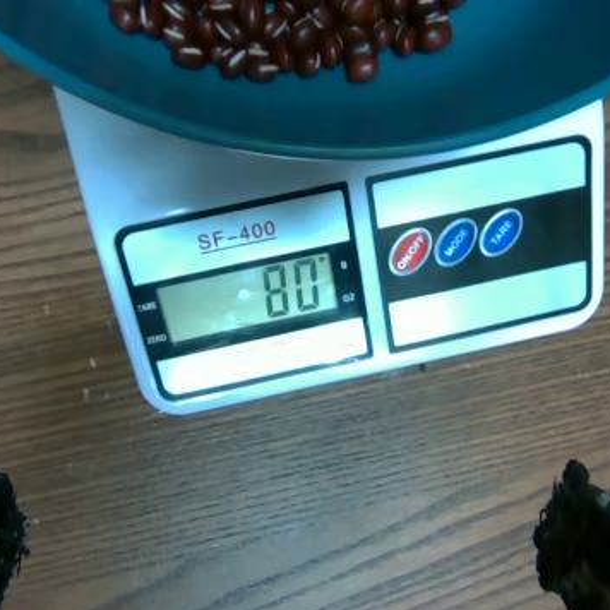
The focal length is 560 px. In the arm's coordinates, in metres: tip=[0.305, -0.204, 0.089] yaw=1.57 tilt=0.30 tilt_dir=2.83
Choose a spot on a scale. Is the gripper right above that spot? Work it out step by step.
Scale: at (257, 360)
Spot straight below the gripper: (267, 371)
Error right in the image ≈ -0.003 m
Error up in the image ≈ 0.004 m
Image right, in the arm's axes = (cos(yaw), sin(yaw)) = (cos(1.57), sin(1.57)) = (0.001, 1.000)
Image up, in the arm's axes = (-sin(yaw), cos(yaw)) = (-1.000, 0.001)
Move = error right * image right + error up * image up = -0.003 * (0.001, 1.000) + 0.004 * (-1.000, 0.001) = (-0.004, -0.003) m
Goal = tip + move = (0.305, -0.204) + (-0.004, -0.003) = (0.301, -0.207) m
Length of the move = sqrt((-0.004)^2 + (-0.003)^2) = 0.005 m
Lined up (within 0.02 m)? 0.005 < 0.02, so yes
